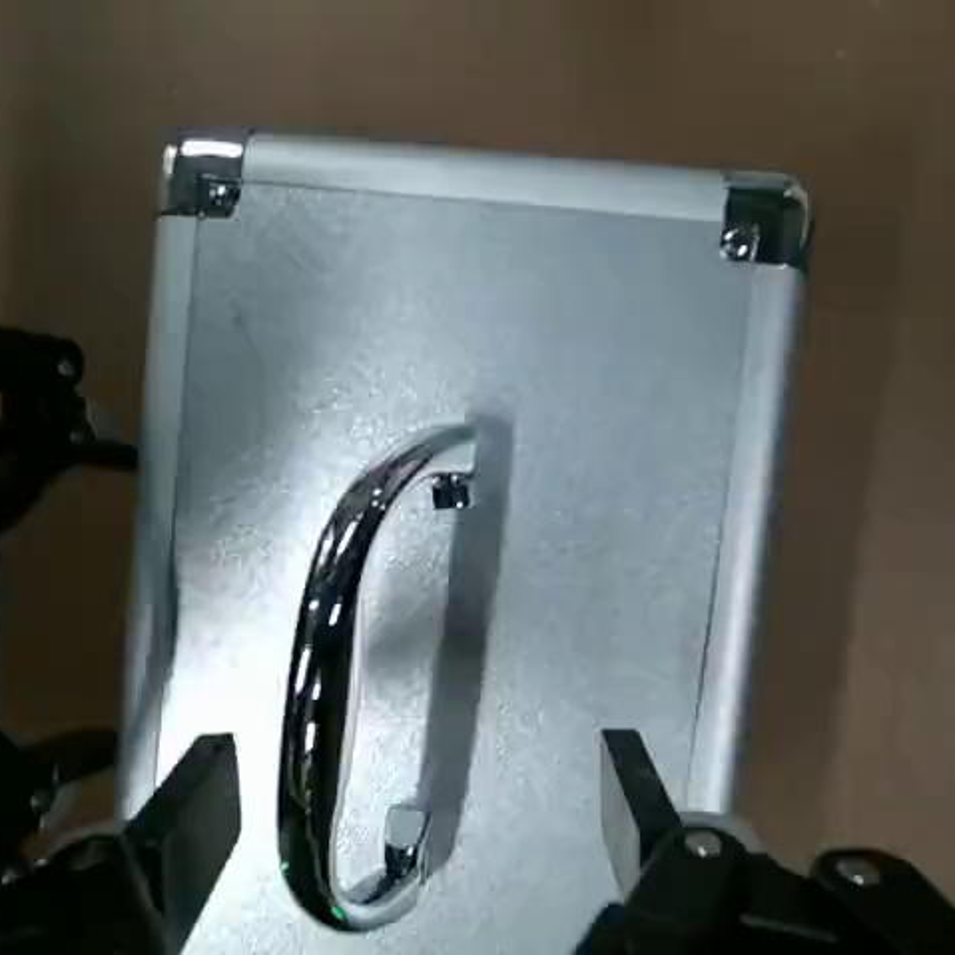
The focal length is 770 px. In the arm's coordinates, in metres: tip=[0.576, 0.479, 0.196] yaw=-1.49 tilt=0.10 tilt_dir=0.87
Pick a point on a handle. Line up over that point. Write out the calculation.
Handle: at (349, 656)
Going straight down, the gripper lands at: (445, 688)
Offset right in the image ≈ -0.017 m
Offset up in the image ≈ 0.016 m
Image right, in the arm's axes = (cos(yaw), sin(yaw)) = (cos(-1.49), sin(-1.49)) = (0.081, -0.997)
Image up, in the arm's axes = (-sin(yaw), cos(yaw)) = (0.997, 0.081)
Move = offset right × image right + offset up × image up = -0.017 × (0.081, -0.997) + 0.016 × (0.997, 0.081) = (0.015, 0.018) m
New position = tip + move = (0.576, 0.479) + (0.015, 0.018) = (0.591, 0.497) m
Length of the move = √(0.015² + 0.018²) = 0.023 m
Lined up to begin with (within 0.02 m)? 0.023 ≥ 0.02, so no
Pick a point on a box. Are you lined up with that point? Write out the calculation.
Box: at (465, 397)
Going straight down, the gripper lands at: (445, 688)
Offset right in the image ≈ 0.006 m
Offset up in the image ≈ 0.073 m
Image right, in the arm's axes = (cos(yaw), sin(yaw)) = (cos(-1.49), sin(-1.49)) = (0.081, -0.997)
Image up, in the arm's axes = (-sin(yaw), cos(yaw)) = (0.997, 0.081)
Move = offset right × image right + offset up × image up = 0.006 × (0.081, -0.997) + 0.073 × (0.997, 0.081) = (0.073, 0.000) m
New position = tip + move = (0.576, 0.479) + (0.073, 0.000) = (0.649, 0.479) m
Length of the move = √(0.073² + 0.000²) = 0.073 m
Lined up (within 0.02 m)? 0.073 ≥ 0.02, so no
